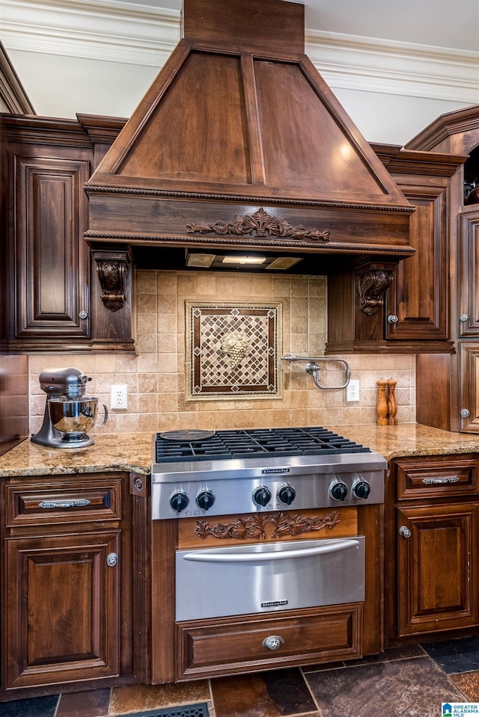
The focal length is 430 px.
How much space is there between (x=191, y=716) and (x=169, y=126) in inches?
90.5

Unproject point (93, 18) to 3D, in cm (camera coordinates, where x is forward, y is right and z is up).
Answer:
(232, -79, 184)

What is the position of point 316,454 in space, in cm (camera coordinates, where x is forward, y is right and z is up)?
(180, 32, -40)

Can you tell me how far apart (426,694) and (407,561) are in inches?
18.6

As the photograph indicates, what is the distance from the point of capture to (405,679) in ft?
5.76

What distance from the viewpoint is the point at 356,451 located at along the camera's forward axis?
6.09 ft

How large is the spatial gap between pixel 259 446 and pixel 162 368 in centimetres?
75

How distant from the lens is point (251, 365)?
2.44 meters

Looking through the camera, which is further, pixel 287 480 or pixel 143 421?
pixel 143 421

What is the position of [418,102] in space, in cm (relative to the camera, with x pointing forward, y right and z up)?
(273, 113, 163)

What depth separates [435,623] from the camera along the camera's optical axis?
1.94m

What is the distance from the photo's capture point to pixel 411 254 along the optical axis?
1.97 m

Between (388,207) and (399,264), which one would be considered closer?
(388,207)

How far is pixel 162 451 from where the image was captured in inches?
70.9

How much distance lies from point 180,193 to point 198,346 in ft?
2.86

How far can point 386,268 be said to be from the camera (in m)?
2.06

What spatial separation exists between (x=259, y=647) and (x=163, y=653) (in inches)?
14.7

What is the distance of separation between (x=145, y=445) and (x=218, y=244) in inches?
38.0

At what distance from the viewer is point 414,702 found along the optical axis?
164 cm

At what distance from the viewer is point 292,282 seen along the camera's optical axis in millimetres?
2486
